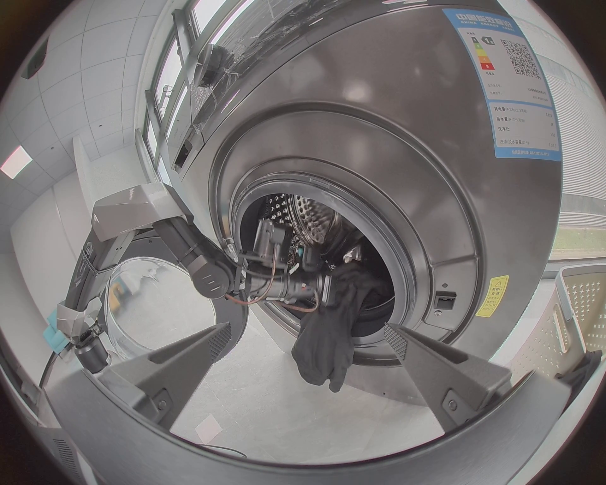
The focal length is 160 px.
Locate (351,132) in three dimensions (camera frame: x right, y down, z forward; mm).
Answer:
(38, -86, 110)

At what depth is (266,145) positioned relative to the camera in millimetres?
162

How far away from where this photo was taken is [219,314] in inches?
14.22

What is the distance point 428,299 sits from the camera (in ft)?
0.477

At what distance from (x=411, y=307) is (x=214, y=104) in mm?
343

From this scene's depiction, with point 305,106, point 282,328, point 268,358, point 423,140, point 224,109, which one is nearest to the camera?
point 423,140

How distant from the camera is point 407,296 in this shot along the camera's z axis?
15.7 centimetres

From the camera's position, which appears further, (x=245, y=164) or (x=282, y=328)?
(x=282, y=328)

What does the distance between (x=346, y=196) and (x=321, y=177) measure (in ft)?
0.101

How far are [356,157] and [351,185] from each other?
0.084ft

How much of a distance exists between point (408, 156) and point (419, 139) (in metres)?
0.015

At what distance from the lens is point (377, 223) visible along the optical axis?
141mm

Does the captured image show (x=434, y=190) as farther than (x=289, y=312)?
No

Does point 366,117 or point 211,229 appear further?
point 211,229

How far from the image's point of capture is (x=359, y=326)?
28.4cm

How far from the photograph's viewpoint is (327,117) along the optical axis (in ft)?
0.367

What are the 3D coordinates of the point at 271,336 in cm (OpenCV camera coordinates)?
(-11.6, 34.9, 55.2)

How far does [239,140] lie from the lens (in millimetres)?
176

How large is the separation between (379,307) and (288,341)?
0.312m

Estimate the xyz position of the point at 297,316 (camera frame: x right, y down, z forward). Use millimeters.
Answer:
(-14, 170, 356)

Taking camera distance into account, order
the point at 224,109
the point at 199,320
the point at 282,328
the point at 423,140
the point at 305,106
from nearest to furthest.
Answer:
the point at 423,140
the point at 305,106
the point at 224,109
the point at 199,320
the point at 282,328

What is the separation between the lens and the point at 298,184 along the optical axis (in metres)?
0.166

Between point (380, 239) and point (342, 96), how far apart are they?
12.5 cm
